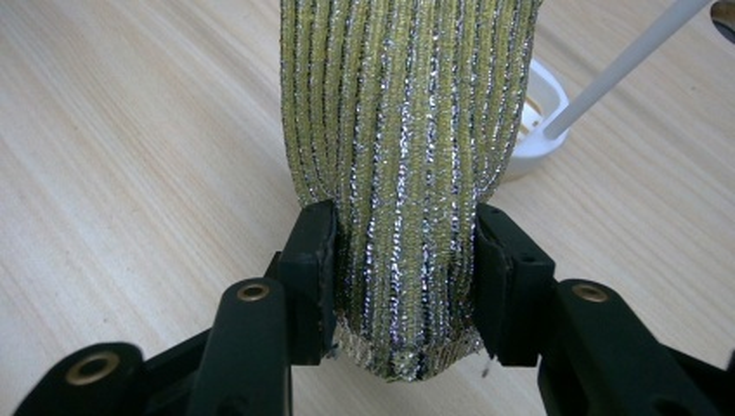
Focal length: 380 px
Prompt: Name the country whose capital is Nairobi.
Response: Kenya

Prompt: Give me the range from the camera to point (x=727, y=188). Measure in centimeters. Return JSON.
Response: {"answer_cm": 21.6}

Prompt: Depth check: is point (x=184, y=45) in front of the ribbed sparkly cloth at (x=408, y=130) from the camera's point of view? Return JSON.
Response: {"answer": false}

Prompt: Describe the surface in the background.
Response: It is a light surface with a wood-grain pattern.

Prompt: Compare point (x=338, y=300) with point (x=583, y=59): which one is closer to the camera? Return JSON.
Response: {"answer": "point (x=338, y=300)"}

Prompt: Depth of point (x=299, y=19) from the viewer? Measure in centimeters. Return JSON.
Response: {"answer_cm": 8.6}

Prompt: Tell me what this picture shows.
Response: A black gripper holds a ribbed, sparkly yellowish and silver cloth above a light wood-grain surface, with a white dish-like object and a pale stick behind it.

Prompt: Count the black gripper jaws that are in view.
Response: There are two black gripper jaws.

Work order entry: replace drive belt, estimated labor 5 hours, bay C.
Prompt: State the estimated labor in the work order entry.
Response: The estimated labor is 5 hours.

